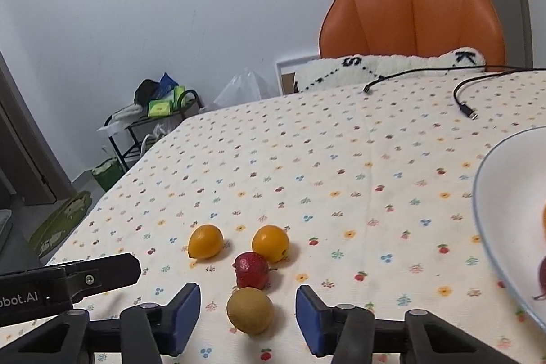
### need width of the brownish-green round fruit at <249, 306>
approx. 0.027 metres

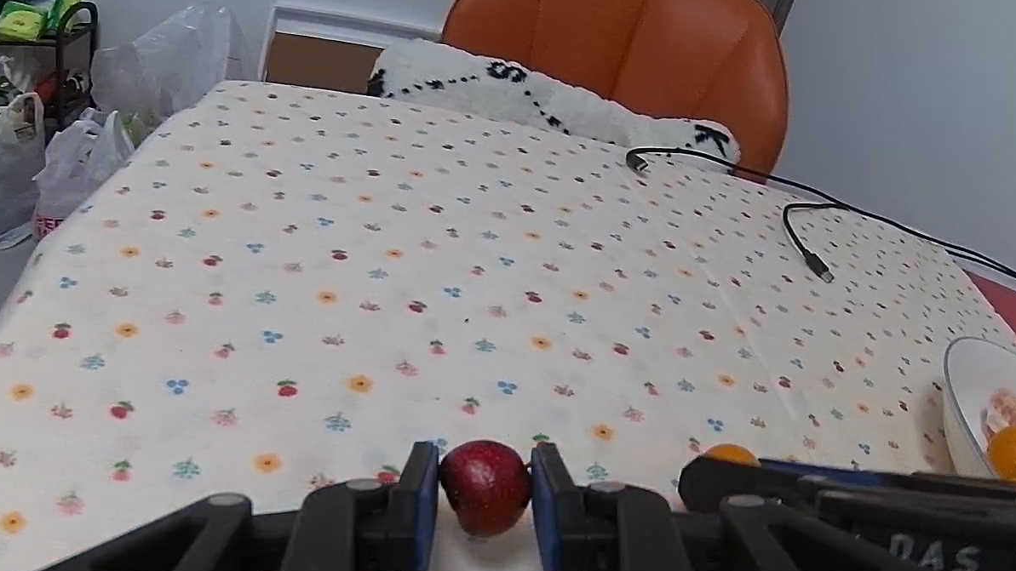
### need width of the small dark red fruit at <484, 478>
approx. 0.020 metres

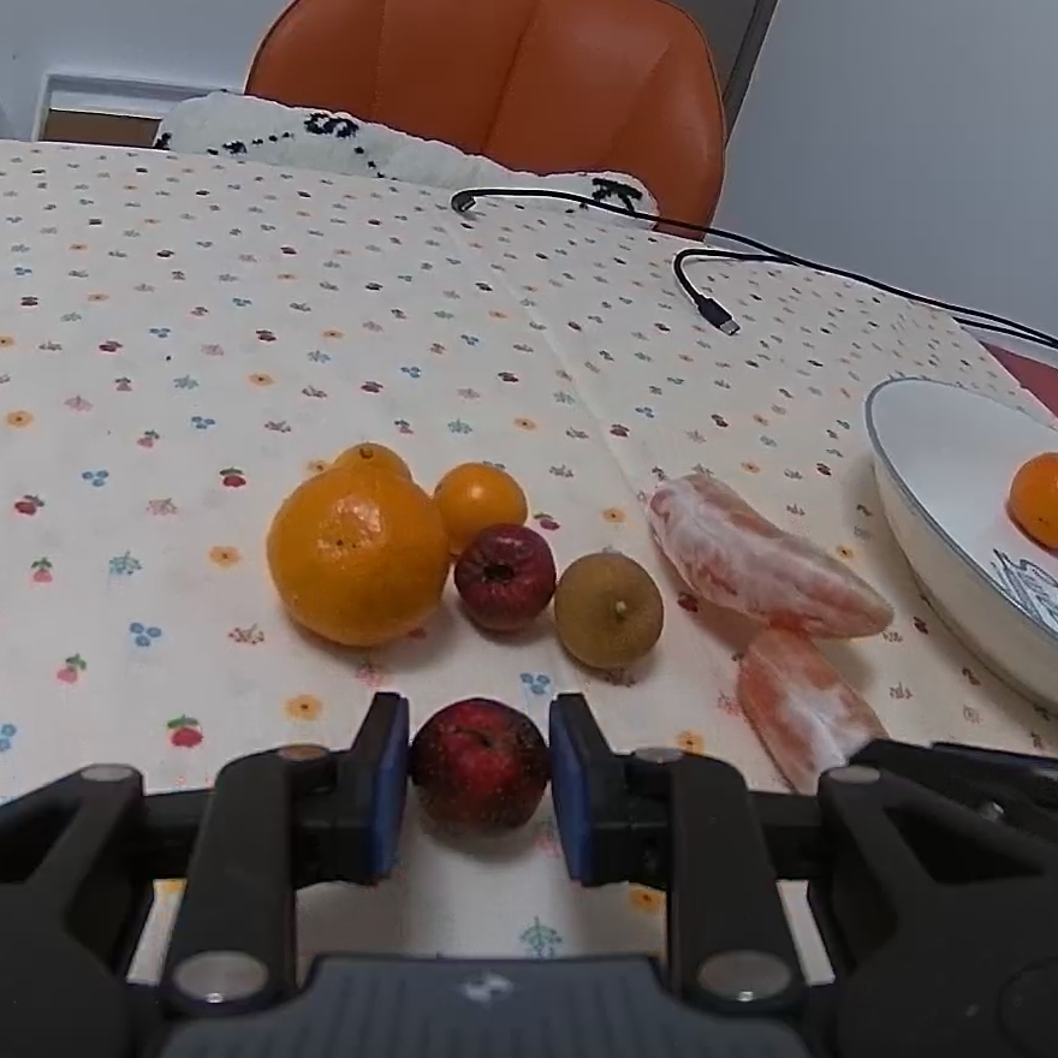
### need width of the dark red apple at <504, 575>
approx. 0.026 metres

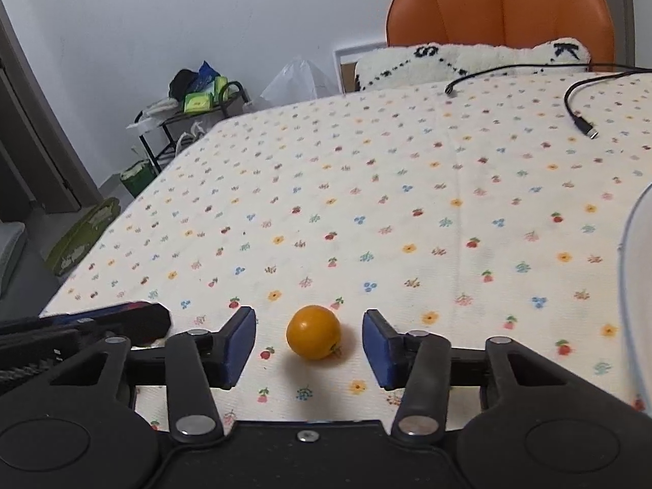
### need width of the orange fruit at <312, 331>
approx. 0.024 metres

